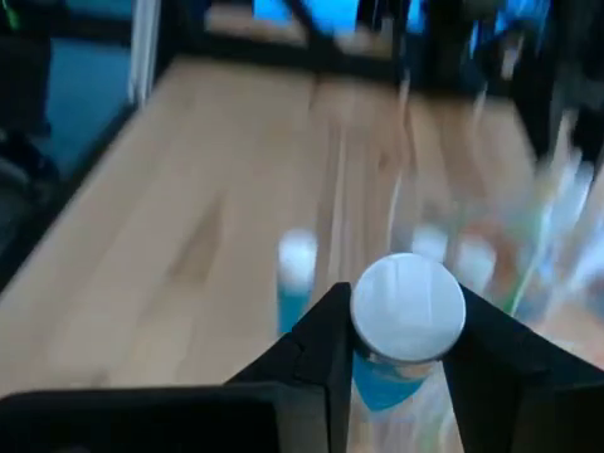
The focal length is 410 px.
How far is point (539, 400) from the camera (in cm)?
5.5
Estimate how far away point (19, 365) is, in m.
0.25
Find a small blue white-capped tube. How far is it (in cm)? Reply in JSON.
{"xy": [297, 251], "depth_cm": 23.3}
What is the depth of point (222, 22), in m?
0.60
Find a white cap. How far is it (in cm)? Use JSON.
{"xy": [407, 295], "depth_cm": 7.6}
